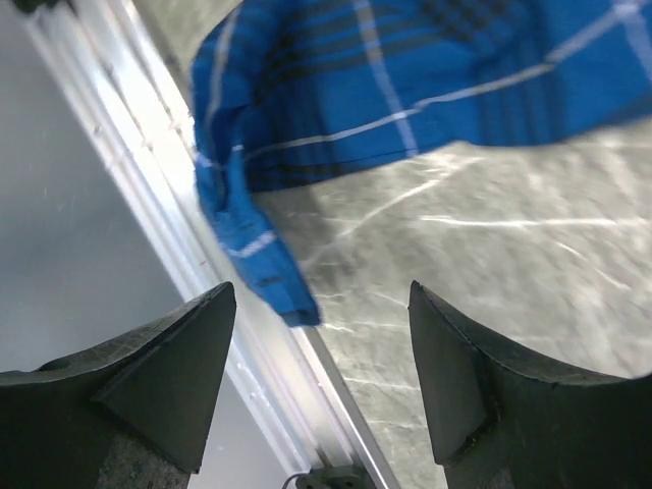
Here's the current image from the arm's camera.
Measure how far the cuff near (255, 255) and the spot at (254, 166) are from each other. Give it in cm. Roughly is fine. 10 centimetres.
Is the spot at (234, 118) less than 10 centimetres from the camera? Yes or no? No.
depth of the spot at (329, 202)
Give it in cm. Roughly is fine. 26 centimetres.
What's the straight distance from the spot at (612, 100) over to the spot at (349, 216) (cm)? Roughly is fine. 15 centimetres.
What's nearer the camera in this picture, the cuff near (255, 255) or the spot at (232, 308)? The spot at (232, 308).
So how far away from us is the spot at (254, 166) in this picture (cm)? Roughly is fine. 26 centimetres.
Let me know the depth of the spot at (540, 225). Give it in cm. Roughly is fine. 22 centimetres.
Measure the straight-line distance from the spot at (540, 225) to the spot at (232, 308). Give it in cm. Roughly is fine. 17 centimetres.
